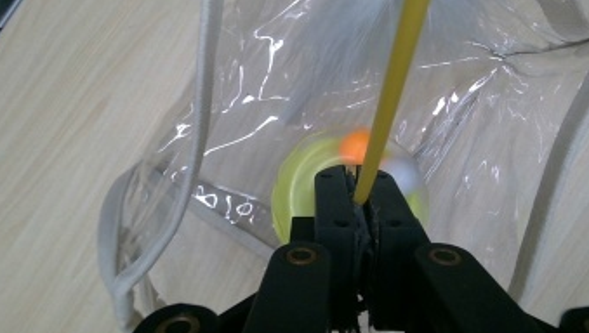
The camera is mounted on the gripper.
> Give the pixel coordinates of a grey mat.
I can't find the grey mat in this picture.
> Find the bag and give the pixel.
(x=487, y=101)
